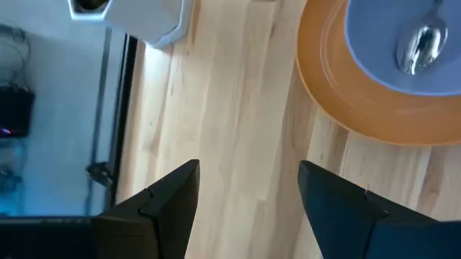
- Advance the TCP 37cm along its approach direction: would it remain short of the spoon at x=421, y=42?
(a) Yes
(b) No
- (b)
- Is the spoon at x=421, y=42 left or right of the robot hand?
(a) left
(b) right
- (b)
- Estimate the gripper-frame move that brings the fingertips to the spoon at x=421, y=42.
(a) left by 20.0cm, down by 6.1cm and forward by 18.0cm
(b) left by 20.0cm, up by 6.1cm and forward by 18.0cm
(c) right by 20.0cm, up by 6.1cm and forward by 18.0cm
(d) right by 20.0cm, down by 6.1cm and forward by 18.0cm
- (c)
